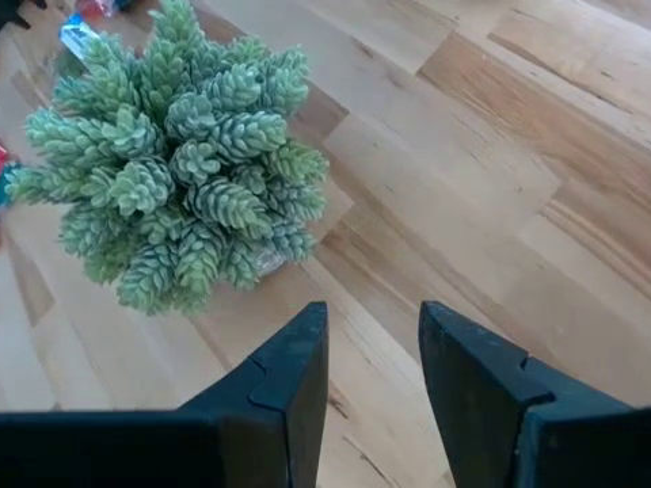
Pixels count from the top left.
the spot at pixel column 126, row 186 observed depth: 170 mm
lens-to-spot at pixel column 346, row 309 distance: 267 mm
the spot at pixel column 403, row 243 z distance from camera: 263 mm
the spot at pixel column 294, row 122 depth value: 317 mm
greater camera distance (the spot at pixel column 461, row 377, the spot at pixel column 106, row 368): the spot at pixel column 106, row 368
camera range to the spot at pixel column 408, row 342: 247 mm
